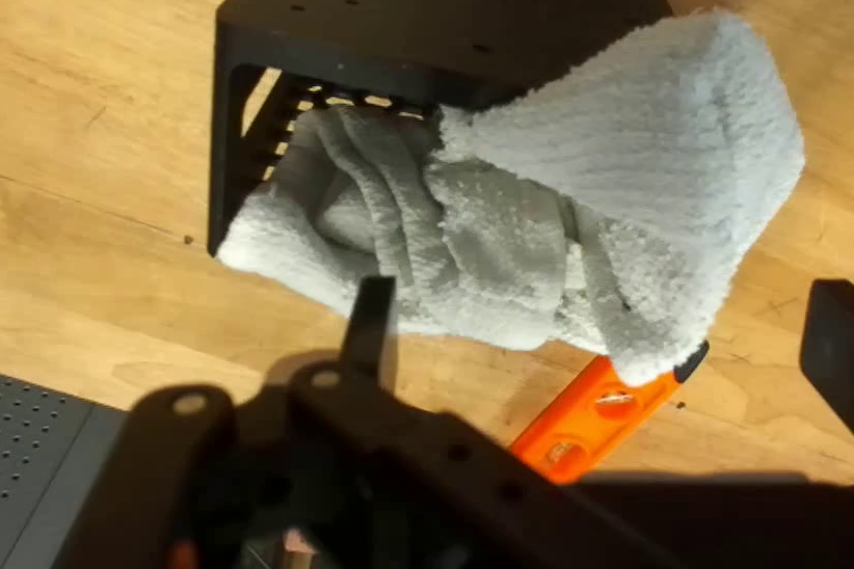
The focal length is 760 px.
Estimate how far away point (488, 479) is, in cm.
8.7
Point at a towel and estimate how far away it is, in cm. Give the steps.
Position in the image: (508, 226)
Edge pixels: (299, 293), (804, 162)
Apparent size = √((804 − 299)² + (293 − 162)²) = 522 px
Physical size ≈ 14.1 cm
Depth = focal length × physical size / apparent size = 760 × 14.1 / 522 = 20.5 cm
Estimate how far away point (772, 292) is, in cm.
39.3
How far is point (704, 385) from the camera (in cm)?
43.3
